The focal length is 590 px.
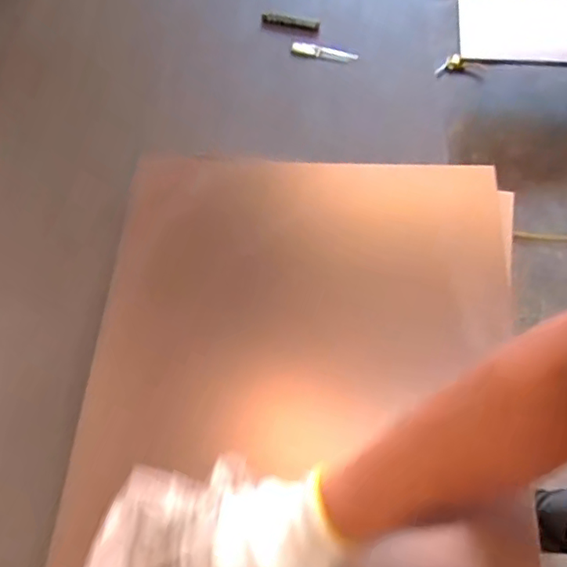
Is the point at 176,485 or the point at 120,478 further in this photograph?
the point at 120,478

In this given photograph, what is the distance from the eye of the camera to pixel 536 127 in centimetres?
170.6

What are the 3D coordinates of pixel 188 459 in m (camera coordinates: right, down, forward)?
(-0.190, 0.351, 1.171)

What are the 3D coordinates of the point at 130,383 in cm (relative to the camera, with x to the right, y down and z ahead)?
(-27.3, 17.8, 104.8)

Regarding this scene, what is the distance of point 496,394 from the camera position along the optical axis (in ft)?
1.28

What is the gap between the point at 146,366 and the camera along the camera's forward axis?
41.30 inches

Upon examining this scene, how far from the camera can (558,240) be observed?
1.44 metres

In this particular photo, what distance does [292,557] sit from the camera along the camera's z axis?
1.531 feet

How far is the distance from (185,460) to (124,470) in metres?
0.13

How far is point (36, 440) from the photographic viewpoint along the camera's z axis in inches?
38.89

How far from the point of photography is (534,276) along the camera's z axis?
149.4 cm

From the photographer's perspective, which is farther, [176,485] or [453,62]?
[453,62]

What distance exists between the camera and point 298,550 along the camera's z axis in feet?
1.53

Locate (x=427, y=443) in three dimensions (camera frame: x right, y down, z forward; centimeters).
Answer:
(10.4, 11.6, 42.7)

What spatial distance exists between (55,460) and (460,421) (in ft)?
2.65

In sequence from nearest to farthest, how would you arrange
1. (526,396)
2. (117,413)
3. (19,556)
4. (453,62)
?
1. (526,396)
2. (19,556)
3. (117,413)
4. (453,62)

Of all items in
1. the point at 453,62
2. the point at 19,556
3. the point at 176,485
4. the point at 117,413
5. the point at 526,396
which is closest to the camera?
the point at 526,396

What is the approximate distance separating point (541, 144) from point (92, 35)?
47.65 inches

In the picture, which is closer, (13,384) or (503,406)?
(503,406)

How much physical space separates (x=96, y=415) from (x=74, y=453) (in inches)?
2.82

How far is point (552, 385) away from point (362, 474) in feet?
0.53

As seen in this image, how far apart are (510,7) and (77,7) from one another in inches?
43.56

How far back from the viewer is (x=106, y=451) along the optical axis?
1.04m
